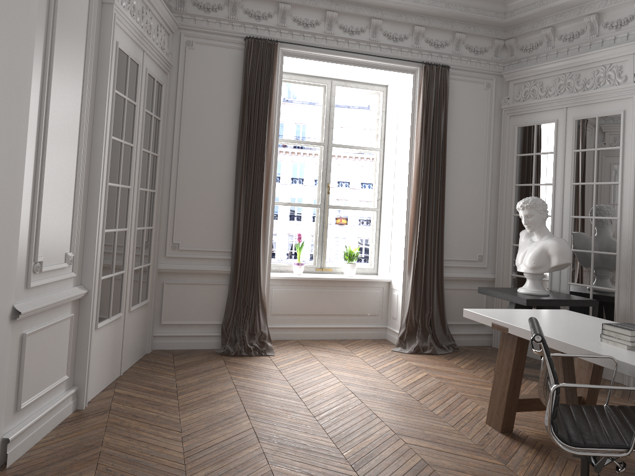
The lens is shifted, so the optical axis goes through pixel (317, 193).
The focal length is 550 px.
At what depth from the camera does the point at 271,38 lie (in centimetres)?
565

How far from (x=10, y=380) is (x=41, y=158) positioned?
1173mm

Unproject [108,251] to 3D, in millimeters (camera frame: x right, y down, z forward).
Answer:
(-1514, 423, 3966)

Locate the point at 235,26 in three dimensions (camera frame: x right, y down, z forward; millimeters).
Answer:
(-825, -1685, 5543)

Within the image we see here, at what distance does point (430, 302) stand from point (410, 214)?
38.3 inches

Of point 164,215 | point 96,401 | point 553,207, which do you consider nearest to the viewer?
point 96,401

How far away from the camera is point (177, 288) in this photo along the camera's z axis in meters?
5.33

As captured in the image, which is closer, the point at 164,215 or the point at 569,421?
the point at 569,421

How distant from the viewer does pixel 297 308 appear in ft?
19.8

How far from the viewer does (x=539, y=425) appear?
381 centimetres

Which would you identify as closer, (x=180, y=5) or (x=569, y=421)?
(x=569, y=421)

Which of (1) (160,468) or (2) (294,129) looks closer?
(1) (160,468)

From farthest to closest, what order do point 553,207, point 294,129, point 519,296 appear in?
point 294,129 → point 553,207 → point 519,296

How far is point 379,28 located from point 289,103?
11.9 feet

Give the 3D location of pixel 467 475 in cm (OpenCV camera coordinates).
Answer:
(82, 154, 299)

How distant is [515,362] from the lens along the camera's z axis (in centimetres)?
355

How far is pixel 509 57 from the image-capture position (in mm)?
6319

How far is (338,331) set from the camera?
614 centimetres

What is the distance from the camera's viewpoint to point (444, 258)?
6.16m

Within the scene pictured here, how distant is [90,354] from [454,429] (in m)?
2.48

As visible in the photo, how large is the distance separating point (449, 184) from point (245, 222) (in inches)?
93.2

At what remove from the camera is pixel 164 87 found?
516cm

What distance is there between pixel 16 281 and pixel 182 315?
2.62 metres
